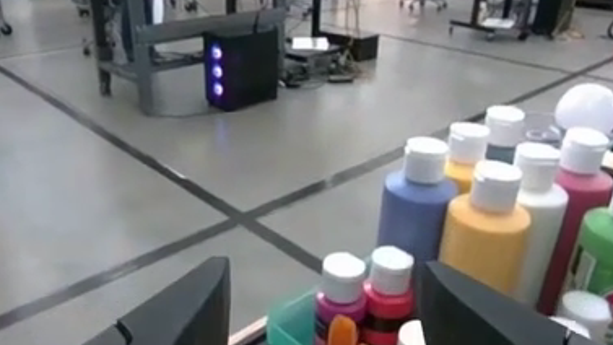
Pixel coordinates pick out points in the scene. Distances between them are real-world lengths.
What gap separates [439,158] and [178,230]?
1.965 meters

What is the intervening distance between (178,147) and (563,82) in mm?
3190

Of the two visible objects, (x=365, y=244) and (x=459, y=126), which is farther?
(x=365, y=244)

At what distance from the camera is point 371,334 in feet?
1.133

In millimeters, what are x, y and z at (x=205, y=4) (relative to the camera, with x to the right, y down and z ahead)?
(-753, -1245, 3942)

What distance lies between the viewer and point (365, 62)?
4.819m

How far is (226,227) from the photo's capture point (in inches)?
88.01

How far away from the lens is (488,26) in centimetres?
543.4

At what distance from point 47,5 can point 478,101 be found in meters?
5.096

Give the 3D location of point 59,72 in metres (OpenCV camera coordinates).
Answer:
(-2.073, -0.837, 4.346)

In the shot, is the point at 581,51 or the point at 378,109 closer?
the point at 378,109

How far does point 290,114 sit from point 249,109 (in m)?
0.297

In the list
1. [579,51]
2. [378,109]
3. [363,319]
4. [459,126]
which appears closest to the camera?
[363,319]

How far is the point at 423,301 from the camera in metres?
0.102

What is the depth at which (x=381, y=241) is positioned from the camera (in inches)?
14.66

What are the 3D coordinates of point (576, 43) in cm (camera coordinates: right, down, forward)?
(263.7, -126.0, 534.5)

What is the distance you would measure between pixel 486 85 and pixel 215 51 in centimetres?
218.6

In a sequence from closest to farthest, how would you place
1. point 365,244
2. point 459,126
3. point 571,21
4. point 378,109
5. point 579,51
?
point 459,126 < point 365,244 < point 378,109 < point 579,51 < point 571,21

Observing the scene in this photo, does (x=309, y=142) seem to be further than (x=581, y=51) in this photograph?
No

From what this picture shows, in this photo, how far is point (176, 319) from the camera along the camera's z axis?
0.075m

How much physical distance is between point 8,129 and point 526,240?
3475 millimetres

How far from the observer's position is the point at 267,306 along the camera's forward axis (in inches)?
69.65

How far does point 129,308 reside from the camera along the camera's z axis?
1.723 metres
